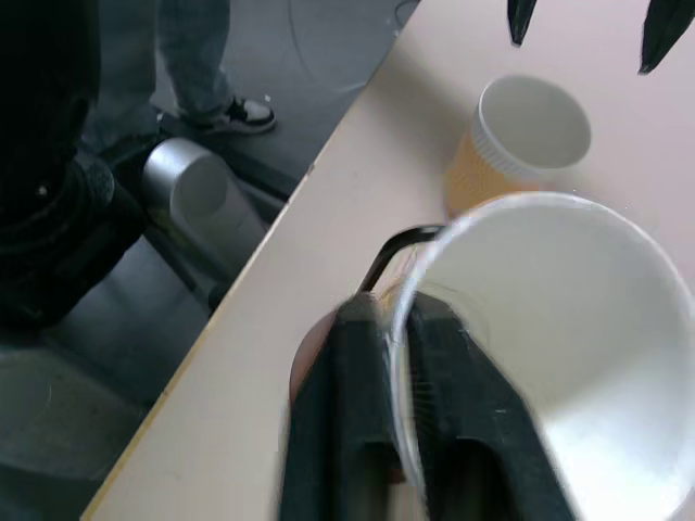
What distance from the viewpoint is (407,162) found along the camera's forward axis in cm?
32.8

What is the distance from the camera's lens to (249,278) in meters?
0.272

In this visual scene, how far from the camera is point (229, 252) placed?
1.556 ft

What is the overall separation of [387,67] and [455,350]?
35.0 cm

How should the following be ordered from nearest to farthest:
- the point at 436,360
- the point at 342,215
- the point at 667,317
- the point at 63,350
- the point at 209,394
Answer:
the point at 436,360, the point at 667,317, the point at 209,394, the point at 342,215, the point at 63,350

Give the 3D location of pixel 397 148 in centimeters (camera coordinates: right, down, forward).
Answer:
(4.3, -8.8, 33.2)

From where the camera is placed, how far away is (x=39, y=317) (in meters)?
0.366

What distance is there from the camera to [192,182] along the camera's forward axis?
0.414 metres

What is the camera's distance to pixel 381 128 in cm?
33.7

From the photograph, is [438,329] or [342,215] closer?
[438,329]

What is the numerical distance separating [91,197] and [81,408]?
188 mm

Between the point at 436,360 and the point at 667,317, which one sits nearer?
the point at 436,360

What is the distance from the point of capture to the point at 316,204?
0.989 ft

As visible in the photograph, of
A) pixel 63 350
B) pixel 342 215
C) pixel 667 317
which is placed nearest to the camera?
pixel 667 317

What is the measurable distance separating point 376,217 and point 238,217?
0.218 meters

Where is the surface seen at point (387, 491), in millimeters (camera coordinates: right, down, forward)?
(6, 31, 58)

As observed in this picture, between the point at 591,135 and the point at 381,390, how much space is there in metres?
0.256

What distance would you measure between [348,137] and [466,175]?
10.2cm

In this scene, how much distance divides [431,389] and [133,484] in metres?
0.222

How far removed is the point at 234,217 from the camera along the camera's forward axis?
46.7 centimetres

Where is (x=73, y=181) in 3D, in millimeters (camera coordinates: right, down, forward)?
(-202, -61, 321)

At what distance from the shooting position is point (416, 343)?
2.81 inches
